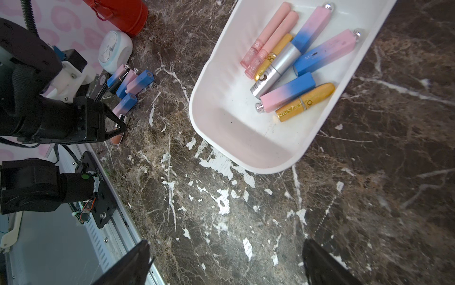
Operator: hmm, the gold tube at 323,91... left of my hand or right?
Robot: Right.
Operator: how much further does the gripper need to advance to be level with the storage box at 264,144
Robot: 15.0 cm.
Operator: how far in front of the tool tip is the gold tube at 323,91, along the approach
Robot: 14.3 cm.
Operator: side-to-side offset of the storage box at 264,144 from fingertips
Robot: Right: 5.7 cm.
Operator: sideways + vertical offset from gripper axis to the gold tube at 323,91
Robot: Right: 12.0 cm, then up: 5.2 cm.
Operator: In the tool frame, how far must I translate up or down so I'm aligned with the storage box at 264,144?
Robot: Down: 2.1 cm.
